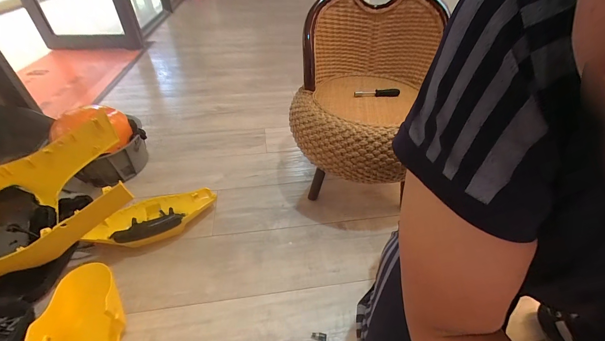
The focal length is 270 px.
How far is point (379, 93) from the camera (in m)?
0.84
